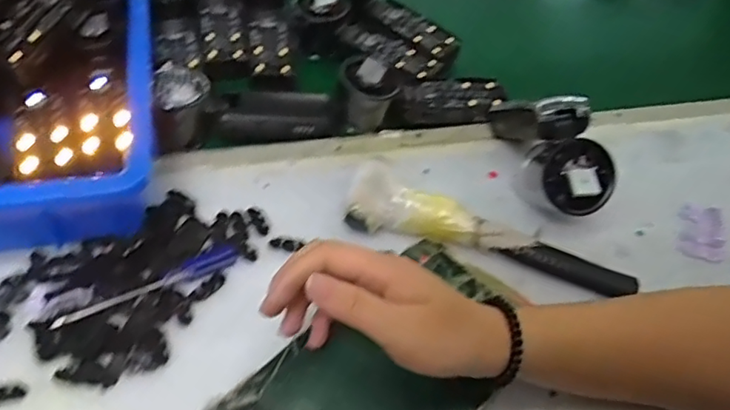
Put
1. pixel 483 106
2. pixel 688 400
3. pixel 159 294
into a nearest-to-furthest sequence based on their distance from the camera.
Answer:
1. pixel 688 400
2. pixel 159 294
3. pixel 483 106

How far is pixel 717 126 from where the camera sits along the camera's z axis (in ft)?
1.84

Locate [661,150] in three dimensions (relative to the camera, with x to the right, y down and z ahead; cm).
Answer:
(27.6, -5.1, 52.9)

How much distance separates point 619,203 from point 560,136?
3.43 inches

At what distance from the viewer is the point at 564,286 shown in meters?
0.43

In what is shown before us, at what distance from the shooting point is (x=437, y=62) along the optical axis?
0.59 metres

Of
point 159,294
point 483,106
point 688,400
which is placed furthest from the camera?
point 483,106

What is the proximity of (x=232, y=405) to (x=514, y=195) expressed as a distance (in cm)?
28.0

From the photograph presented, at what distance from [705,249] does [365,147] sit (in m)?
0.29

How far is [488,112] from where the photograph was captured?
0.54 meters

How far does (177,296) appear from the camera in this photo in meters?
0.40

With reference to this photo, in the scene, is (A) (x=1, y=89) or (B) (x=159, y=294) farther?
(A) (x=1, y=89)

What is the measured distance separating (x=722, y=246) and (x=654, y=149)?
11.0cm

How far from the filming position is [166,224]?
435 mm

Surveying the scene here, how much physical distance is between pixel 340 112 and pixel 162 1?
234 millimetres

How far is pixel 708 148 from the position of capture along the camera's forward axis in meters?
0.53

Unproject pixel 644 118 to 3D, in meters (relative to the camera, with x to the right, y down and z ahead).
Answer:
(0.279, -0.087, 0.568)

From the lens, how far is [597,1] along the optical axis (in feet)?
2.58

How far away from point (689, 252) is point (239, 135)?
39.6cm

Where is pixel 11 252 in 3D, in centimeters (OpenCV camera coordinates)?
(-25.7, 3.5, 41.3)

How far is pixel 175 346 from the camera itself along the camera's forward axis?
377 millimetres

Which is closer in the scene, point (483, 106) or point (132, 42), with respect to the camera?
point (132, 42)
